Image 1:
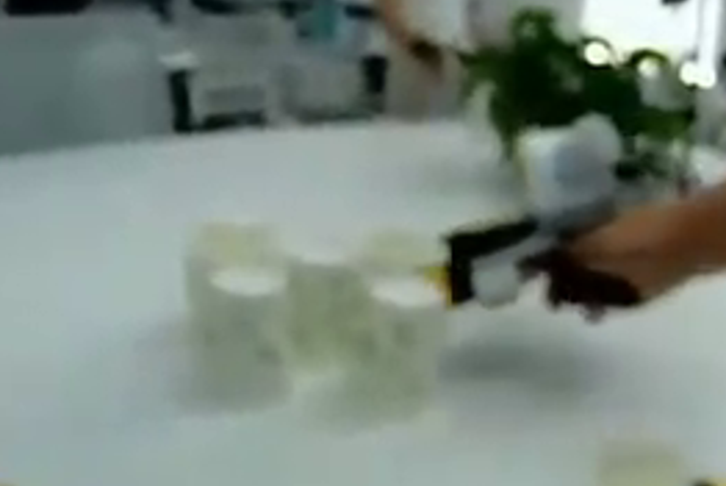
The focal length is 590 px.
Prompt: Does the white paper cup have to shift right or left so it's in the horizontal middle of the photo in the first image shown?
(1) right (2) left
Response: (1) right

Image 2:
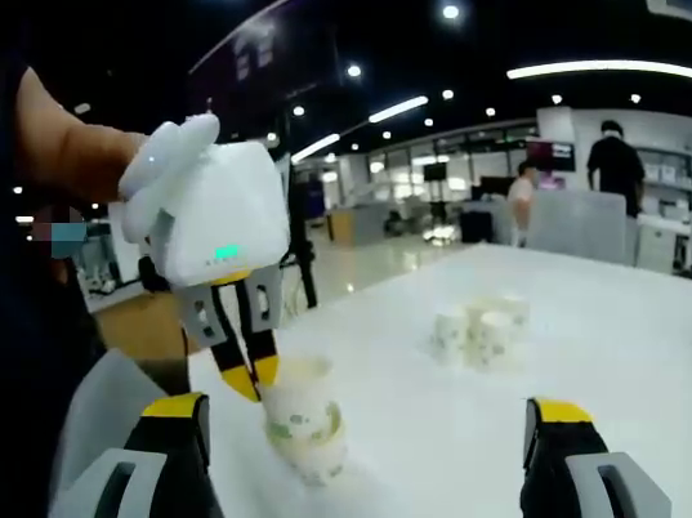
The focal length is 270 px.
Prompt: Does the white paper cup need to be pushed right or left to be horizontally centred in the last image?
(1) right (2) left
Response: (2) left

